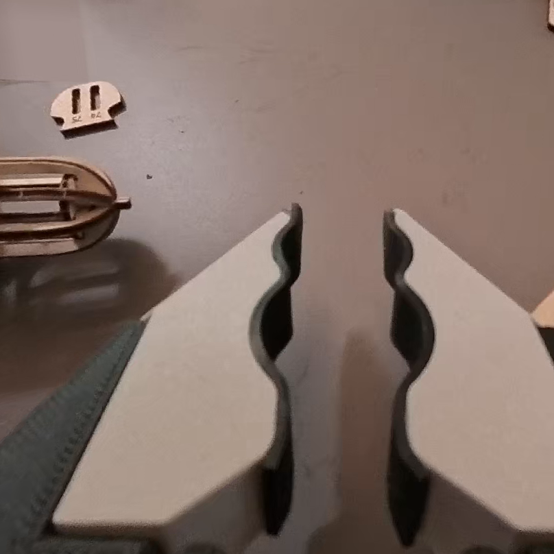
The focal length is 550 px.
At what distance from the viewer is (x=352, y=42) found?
0.220 metres

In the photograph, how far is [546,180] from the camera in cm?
17.9

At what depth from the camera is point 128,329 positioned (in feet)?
0.317

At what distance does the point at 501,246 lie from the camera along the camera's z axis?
6.79 inches

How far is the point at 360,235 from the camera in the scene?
0.603 ft

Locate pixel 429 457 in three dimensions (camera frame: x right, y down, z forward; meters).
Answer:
(0.020, 0.023, 0.070)

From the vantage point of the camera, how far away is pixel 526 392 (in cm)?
7.7

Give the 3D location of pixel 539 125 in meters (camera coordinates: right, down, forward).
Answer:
(0.097, -0.055, 0.188)

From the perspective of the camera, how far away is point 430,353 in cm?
8.8

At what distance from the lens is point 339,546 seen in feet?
0.484

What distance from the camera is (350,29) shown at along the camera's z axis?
22.4cm
